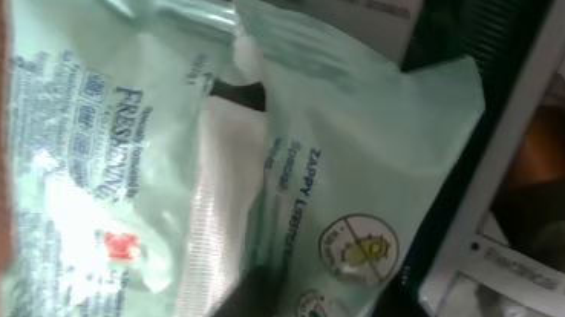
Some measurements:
the surface at <297, 117> to the surface at <205, 245> straight line - 3 centimetres
spatial distance the surface at <221, 28> to the surface at <395, 187> - 4 centimetres
the surface at <395, 187> camera distance - 8 centimetres
camera-to-surface at <141, 97> distance - 8 centimetres
camera depth of the surface at <221, 28> - 8 centimetres
distance from camera to the surface at <205, 245> - 9 centimetres
viewer distance to the surface at <225, 98> - 8 centimetres
